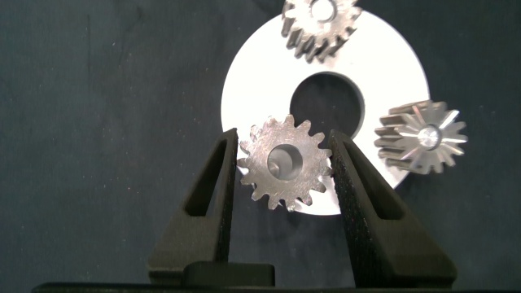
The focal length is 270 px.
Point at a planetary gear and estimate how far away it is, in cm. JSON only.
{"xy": [319, 28], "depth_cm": 14.7}
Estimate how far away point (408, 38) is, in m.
0.186
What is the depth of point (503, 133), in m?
0.193
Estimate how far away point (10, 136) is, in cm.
17.4
